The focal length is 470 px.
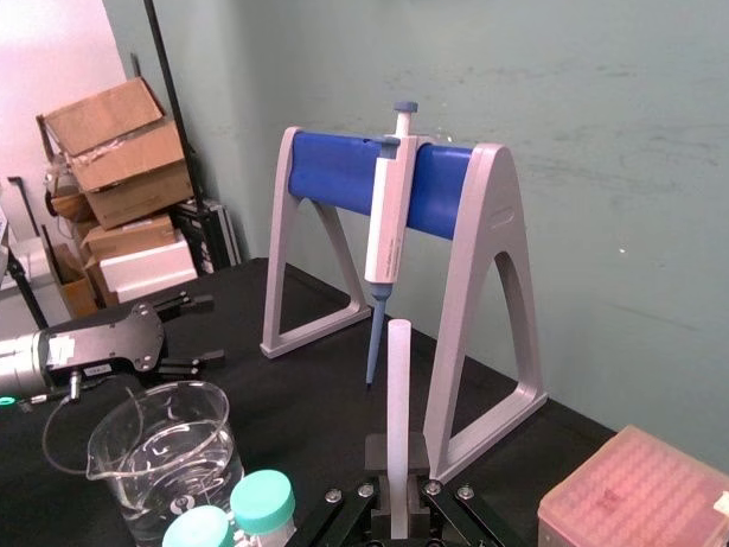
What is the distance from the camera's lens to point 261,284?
0.802 metres

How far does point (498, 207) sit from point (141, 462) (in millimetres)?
329

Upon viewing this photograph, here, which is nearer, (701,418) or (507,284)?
(507,284)

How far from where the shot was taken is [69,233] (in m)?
2.198

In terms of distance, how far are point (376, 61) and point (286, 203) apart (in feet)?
1.625

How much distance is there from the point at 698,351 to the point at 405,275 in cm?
56.2

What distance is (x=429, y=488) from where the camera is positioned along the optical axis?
0.484 feet

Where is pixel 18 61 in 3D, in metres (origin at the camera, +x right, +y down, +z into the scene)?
(-1.506, -0.924, 2.034)

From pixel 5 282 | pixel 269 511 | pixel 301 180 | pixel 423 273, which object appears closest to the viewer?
pixel 269 511

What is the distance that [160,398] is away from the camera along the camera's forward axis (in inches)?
14.28

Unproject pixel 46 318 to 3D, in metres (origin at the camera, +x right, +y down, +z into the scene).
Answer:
(-0.805, 0.114, 1.175)

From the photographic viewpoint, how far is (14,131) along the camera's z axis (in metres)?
2.097

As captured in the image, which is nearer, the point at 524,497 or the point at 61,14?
the point at 524,497

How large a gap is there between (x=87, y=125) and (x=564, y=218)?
156.5 centimetres

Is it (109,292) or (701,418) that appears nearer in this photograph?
(701,418)

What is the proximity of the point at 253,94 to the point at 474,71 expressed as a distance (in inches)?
30.94

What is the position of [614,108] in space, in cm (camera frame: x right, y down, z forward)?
(31.9, -21.0, 59.1)

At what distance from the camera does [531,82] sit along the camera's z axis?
0.666 m

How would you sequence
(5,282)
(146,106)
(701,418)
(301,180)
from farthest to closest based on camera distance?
(146,106), (5,282), (701,418), (301,180)

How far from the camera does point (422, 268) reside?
0.984m

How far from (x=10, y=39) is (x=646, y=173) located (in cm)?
249.7

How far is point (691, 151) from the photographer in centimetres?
54.1

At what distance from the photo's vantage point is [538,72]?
0.654 metres
